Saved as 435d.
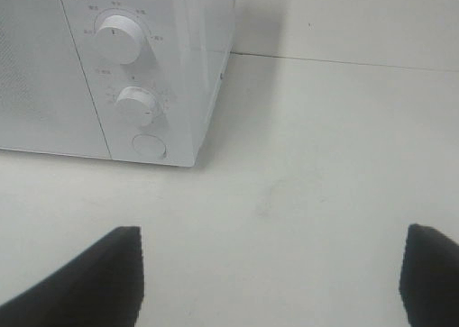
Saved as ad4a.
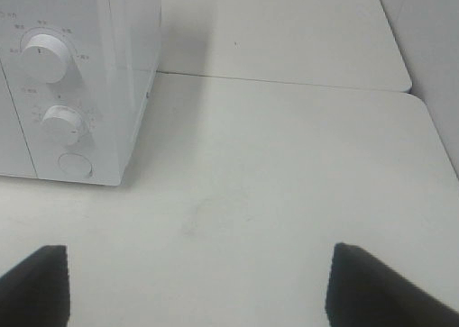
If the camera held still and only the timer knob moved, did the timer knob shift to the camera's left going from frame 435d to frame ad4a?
yes
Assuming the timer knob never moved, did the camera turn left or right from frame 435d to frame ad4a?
right
